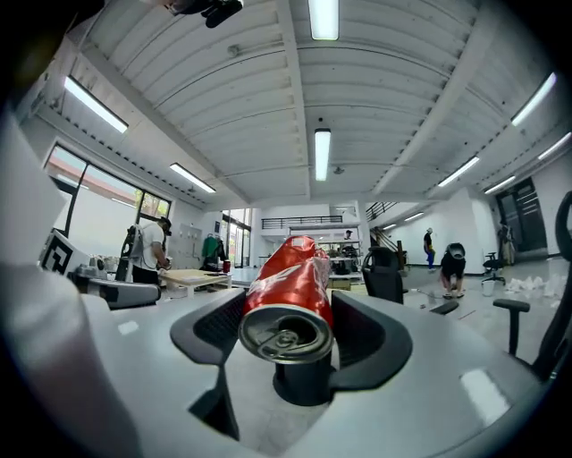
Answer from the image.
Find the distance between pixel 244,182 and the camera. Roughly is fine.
10 feet
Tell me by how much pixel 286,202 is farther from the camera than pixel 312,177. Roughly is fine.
3 feet
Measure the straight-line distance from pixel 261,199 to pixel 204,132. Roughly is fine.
8 feet
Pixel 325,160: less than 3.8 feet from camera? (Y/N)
N
